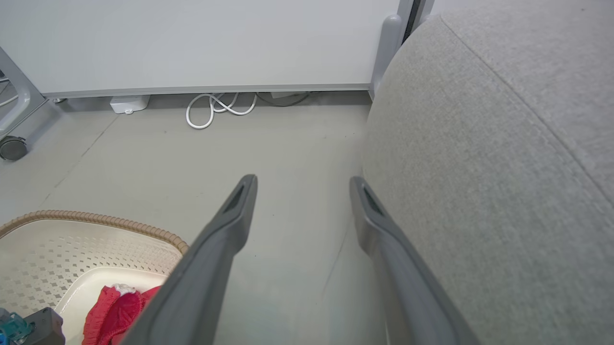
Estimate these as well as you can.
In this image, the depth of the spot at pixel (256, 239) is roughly 43.4 cm.
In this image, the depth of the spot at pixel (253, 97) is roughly 71.3 cm.
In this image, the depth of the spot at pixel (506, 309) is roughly 10.2 cm.
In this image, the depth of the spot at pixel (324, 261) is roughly 40.8 cm.
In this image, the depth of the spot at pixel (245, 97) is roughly 71.3 cm.
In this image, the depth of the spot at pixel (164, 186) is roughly 51.1 cm.
